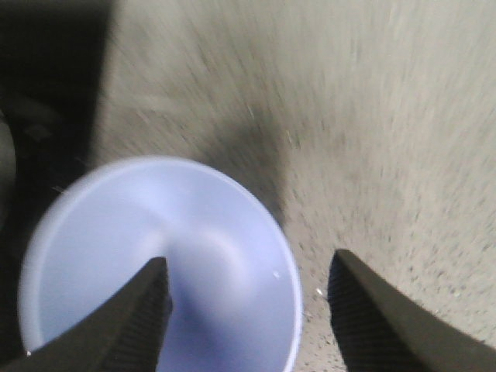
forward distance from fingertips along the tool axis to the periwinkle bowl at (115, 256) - 12.4 centimeters
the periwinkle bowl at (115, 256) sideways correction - left 9.0 centimeters
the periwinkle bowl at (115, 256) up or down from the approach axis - down
